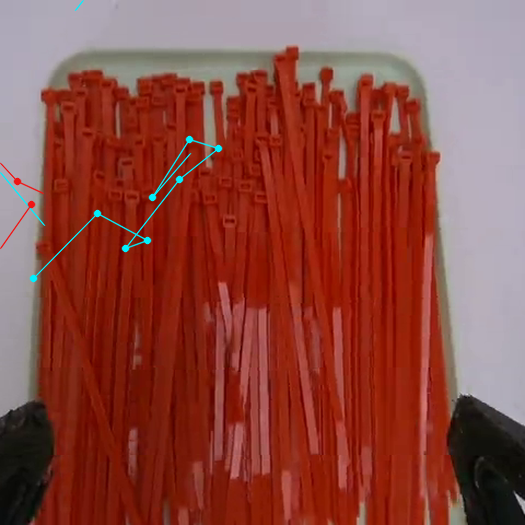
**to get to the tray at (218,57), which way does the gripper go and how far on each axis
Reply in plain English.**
To get to the tray at (218,57): 2.3 centimetres to the left, 7.3 centimetres up and 27.1 centimetres forward.

